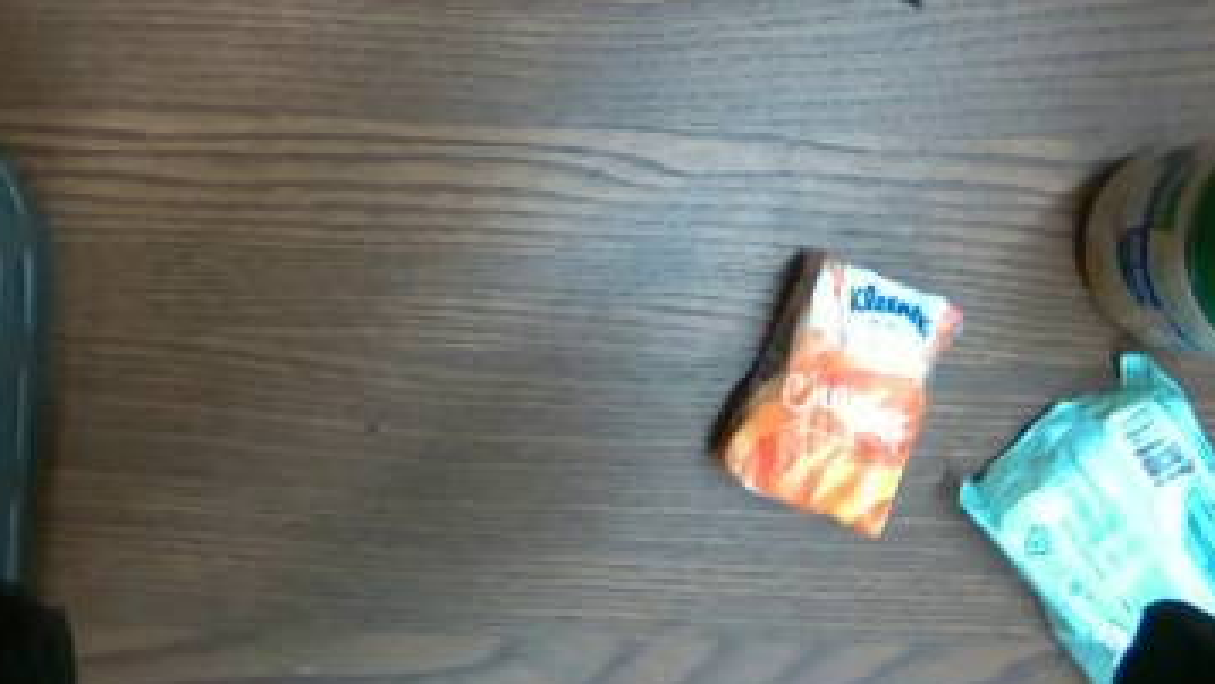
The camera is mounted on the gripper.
- Tell me the width of the orange tissue pack seen at (828, 420) in the real world.
- About 5.0 centimetres across.
- How long is the orange tissue pack seen at (828, 420), measured along its longest visible side?
- I'd say 7.2 centimetres.
- How far is the orange tissue pack seen at (828, 420) from where the picture was taken?
- Roughly 32.6 centimetres.
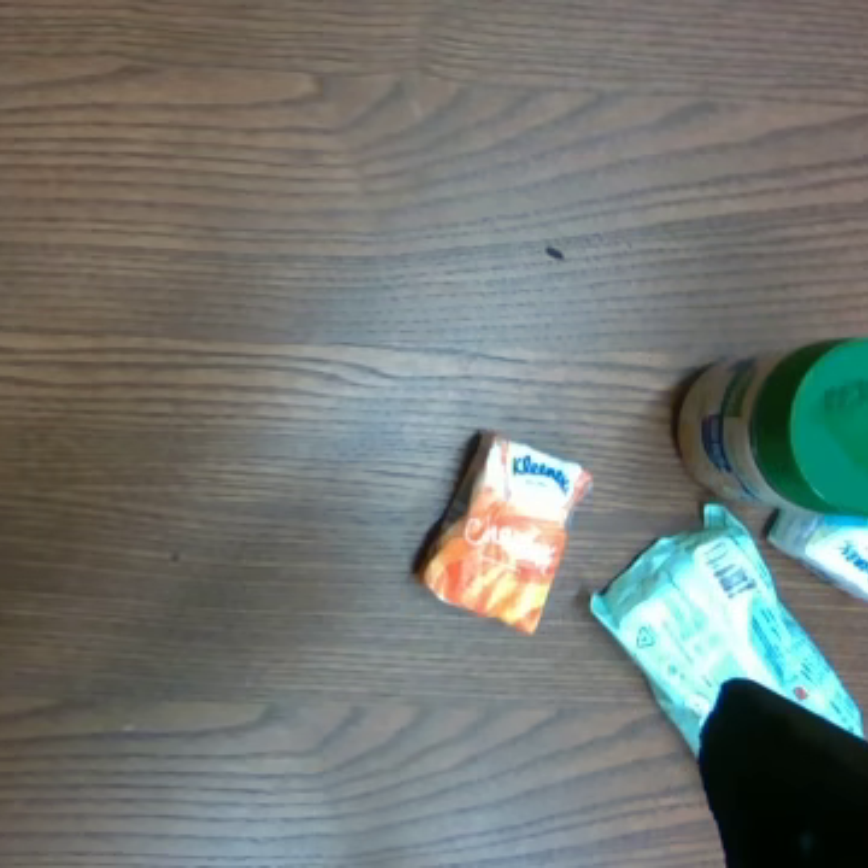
- How far is the green-lidded jar seen at (823, 423) from where the picture was taken?
- Roughly 27.7 centimetres.
